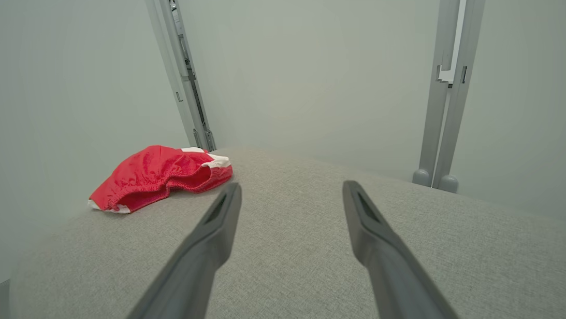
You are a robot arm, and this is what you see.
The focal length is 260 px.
- What distance separates the surface at (5, 203) from the surface at (468, 310)?
- Roughly 99.3 cm.
- Could you estimate how far the surface at (398, 317) is from the camera?
- Roughly 6.0 cm.
- Looking at this photo, is the surface at (242, 99) farther from the camera than the surface at (296, 282)?
- Yes.
- Estimate how far from the lens the surface at (294, 165) is.
- Roughly 51.2 cm.
- What's the distance to the surface at (468, 310) from the camera position?
- Roughly 20.7 cm.
- Looking at this photo, what's the depth of the surface at (445, 113)?
- Roughly 60.3 cm.
- Measure the straight-line distance from the surface at (294, 165) to the surface at (296, 282).
- Roughly 28.0 cm.
- How far into the scene is the surface at (5, 203), counting from the camera?
- Roughly 63.9 cm.
